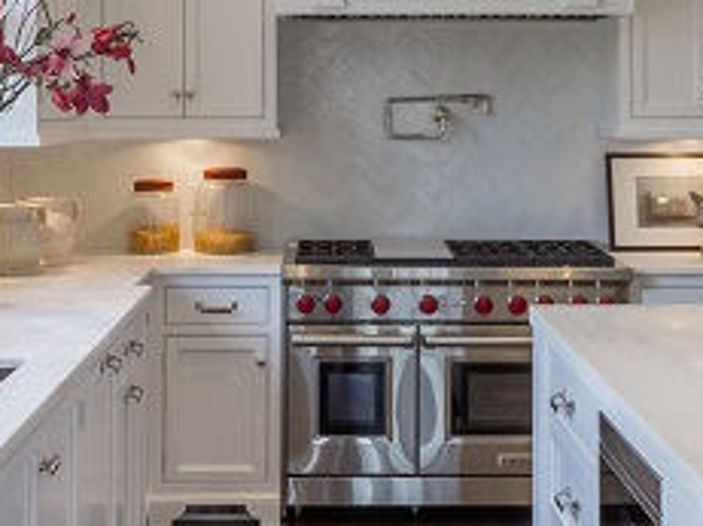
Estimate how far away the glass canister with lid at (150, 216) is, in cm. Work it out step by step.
Opposite edges: (153, 178), (153, 255)
Physical size: about 27.6 cm
Apparent size = 255 - 178 = 77 px
Focal length: about 1350 px
Depth = focal length * physical size / apparent size = 1350 * 27.6 / 77 = 483.9 cm
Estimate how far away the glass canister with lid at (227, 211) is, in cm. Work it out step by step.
Opposite edges: (223, 166), (223, 255)
Physical size: about 32.1 cm
Apparent size = 255 - 166 = 89 px
Depth = focal length * physical size / apparent size = 1350 * 32.1 / 89 = 486.9 cm
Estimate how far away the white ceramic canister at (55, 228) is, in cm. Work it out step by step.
Opposite edges: (50, 196), (50, 266)
Physical size: about 23.1 cm
Apparent size = 266 - 196 = 70 px
Depth = focal length * physical size / apparent size = 1350 * 23.1 / 70 = 445.5 cm
